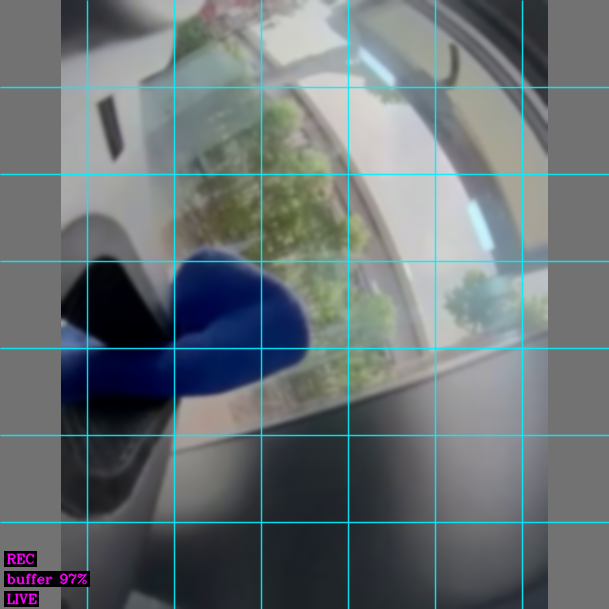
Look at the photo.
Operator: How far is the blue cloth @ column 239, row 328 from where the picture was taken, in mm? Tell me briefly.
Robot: It's about 95 mm away.
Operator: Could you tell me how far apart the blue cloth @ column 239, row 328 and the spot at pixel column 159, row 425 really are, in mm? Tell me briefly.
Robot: About 52 mm.
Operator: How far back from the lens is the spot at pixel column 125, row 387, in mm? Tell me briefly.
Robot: 74 mm.
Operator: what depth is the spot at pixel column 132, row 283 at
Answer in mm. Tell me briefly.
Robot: Maybe 63 mm.
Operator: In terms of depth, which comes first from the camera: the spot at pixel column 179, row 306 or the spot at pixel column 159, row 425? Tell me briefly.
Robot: That would be the spot at pixel column 159, row 425.
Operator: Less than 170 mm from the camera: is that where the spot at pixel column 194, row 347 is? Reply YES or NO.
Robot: YES
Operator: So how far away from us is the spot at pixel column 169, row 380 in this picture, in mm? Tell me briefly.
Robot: 78 mm, roughly.
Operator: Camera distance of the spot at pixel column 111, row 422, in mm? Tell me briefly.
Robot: I'd say 59 mm.
